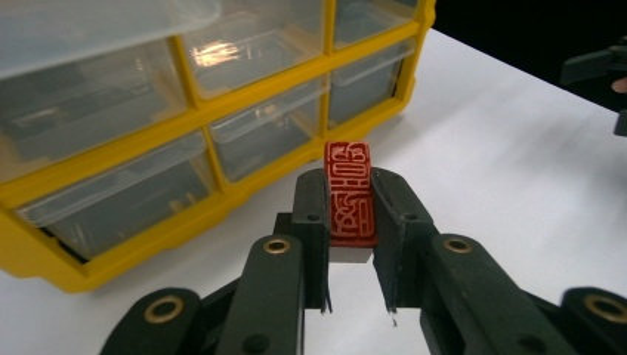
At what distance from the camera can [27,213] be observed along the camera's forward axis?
0.184 metres

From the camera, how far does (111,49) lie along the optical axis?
0.299ft

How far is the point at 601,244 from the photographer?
30.1 centimetres

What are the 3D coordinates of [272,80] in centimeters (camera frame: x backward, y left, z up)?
(-24.9, 3.2, 7.5)

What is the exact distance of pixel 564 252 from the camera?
29.5 centimetres

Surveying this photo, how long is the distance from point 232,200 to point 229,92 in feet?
0.340

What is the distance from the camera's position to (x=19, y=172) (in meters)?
0.173

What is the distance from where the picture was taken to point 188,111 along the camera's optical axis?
21.7 cm

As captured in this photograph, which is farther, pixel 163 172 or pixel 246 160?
pixel 246 160

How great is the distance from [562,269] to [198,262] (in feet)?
1.053

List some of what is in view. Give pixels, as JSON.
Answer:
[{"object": "small red carved stamp block", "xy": [349, 193]}]

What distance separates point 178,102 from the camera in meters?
0.210

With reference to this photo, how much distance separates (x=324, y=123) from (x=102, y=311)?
0.820 feet

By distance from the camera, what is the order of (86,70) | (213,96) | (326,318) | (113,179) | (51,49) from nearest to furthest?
1. (51,49)
2. (86,70)
3. (113,179)
4. (213,96)
5. (326,318)

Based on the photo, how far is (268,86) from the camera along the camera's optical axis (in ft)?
0.810

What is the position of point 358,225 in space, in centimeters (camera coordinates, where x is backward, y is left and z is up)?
(-9.1, -1.3, -1.4)

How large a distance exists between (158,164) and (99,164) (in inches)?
1.36

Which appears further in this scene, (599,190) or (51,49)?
(599,190)
